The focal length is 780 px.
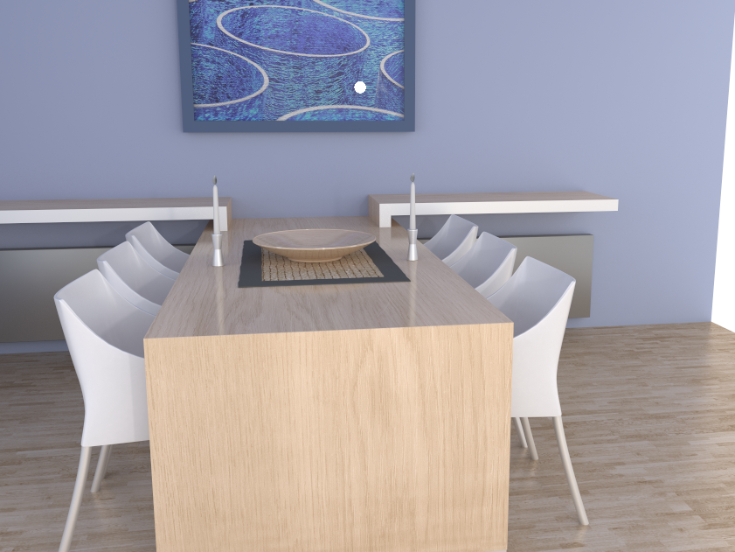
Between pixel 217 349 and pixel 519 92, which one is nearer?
pixel 217 349

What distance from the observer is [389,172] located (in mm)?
4389

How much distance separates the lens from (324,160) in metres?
4.33

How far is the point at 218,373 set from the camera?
2093mm

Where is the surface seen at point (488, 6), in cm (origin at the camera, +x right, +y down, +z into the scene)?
(68, -150, 427)

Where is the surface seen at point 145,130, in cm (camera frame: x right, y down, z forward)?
(-119, -78, 418)

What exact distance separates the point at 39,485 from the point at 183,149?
202 cm

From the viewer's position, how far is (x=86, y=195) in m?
4.22

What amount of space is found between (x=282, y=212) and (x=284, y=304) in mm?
2033

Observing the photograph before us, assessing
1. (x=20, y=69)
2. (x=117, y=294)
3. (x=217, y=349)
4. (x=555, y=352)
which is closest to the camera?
(x=217, y=349)

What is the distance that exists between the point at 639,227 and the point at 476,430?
2864mm

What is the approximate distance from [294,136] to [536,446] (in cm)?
217

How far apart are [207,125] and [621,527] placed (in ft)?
9.38

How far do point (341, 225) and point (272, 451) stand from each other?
2.05 metres

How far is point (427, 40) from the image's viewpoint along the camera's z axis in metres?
4.27

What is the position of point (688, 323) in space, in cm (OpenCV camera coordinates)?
(201, 30, 480)

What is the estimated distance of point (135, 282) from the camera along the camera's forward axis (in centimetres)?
315

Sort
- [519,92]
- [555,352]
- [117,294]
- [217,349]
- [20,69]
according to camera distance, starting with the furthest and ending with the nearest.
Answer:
[519,92], [20,69], [117,294], [555,352], [217,349]

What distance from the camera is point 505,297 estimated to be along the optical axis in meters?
2.78

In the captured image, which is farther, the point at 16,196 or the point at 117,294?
the point at 16,196

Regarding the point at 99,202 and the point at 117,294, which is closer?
the point at 117,294

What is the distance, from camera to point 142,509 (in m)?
2.63

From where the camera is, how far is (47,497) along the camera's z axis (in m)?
2.72
